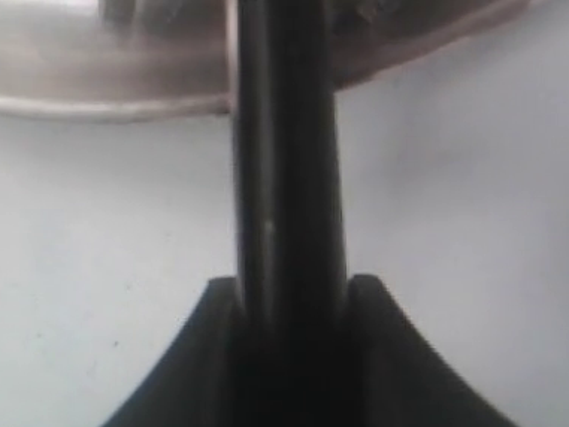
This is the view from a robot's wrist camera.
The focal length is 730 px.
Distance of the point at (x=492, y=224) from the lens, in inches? 5.4 inches.
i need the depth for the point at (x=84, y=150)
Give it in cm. 13.8 centimeters.
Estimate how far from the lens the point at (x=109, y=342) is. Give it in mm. 148 millimeters.
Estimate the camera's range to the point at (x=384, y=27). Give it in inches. 5.1 inches.
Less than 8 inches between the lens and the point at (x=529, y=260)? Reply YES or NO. YES.
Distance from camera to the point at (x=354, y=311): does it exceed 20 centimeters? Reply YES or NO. NO.
